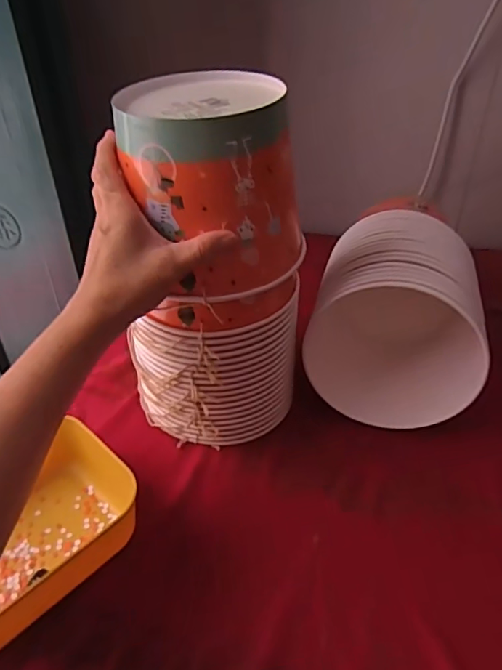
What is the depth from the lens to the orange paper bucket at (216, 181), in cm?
41.8
